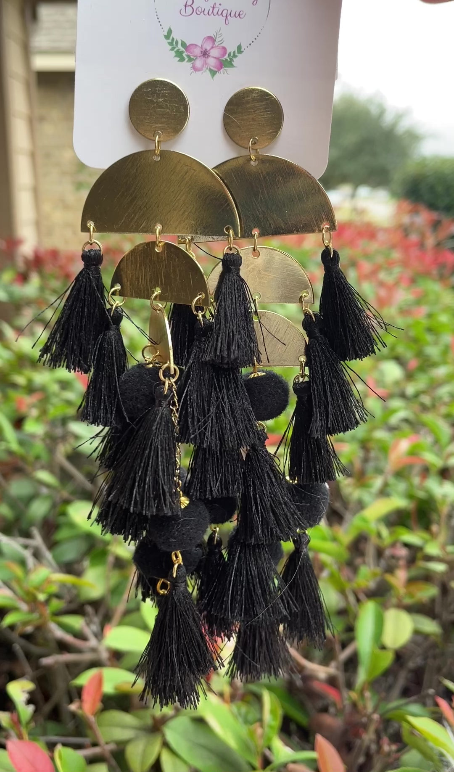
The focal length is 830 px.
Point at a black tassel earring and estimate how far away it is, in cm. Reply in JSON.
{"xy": [80, 315], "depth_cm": 21.3}
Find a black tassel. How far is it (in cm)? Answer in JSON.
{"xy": [177, 651], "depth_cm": 20.7}
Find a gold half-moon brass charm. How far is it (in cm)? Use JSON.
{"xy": [160, 197], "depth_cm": 21.0}
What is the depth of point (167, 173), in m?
0.210
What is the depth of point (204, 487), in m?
0.208
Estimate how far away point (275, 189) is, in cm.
21.8
